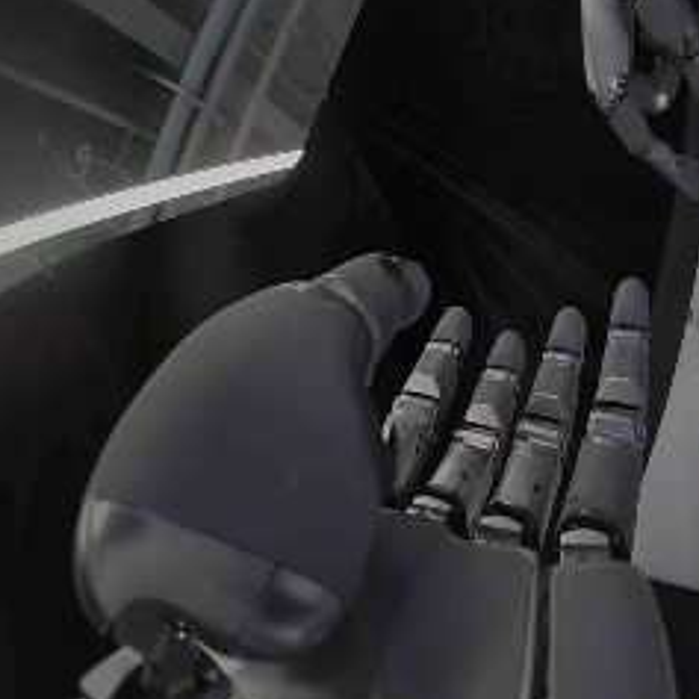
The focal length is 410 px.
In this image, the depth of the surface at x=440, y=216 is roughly 1.33m.
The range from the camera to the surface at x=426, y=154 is 1.44m.
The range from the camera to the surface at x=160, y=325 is 0.99m.
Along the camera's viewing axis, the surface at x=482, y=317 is 1.17m out.
